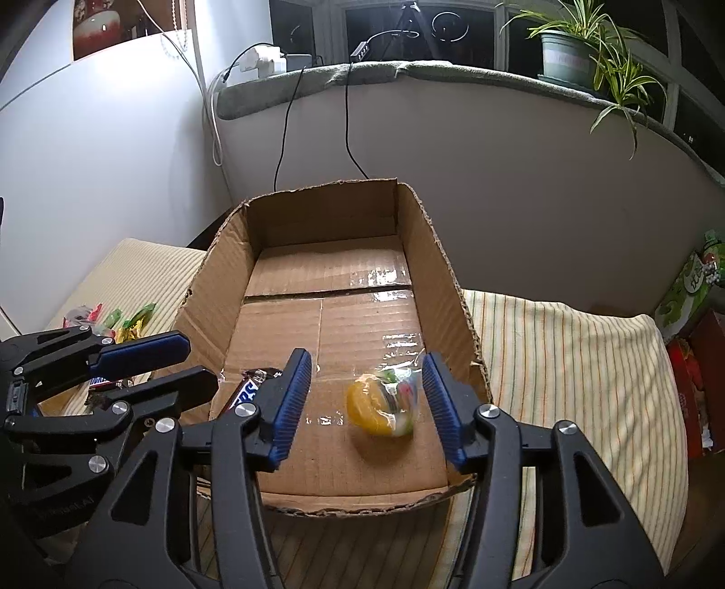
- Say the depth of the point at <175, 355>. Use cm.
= 11.8
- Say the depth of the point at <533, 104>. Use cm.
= 31.1
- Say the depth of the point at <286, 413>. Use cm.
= 8.0
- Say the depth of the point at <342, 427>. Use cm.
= 15.2
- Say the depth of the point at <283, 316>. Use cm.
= 22.5
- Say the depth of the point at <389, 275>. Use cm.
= 24.5
